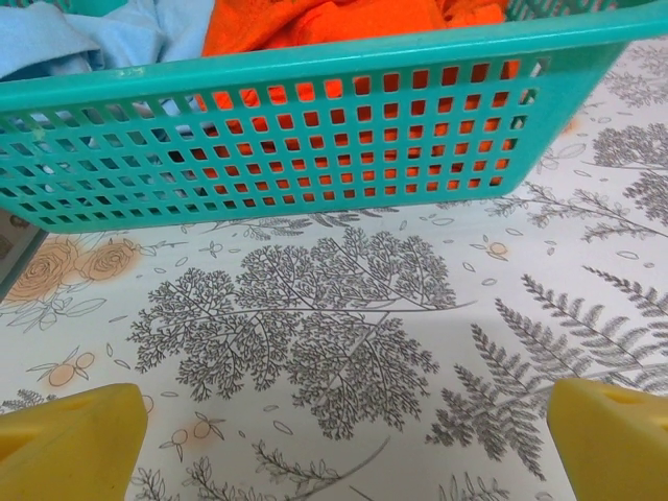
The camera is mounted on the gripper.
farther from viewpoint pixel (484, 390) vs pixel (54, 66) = pixel (54, 66)
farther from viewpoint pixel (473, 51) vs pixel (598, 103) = pixel (598, 103)
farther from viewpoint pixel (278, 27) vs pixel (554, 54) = pixel (278, 27)
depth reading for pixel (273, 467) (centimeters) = 15
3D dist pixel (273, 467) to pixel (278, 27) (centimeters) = 21
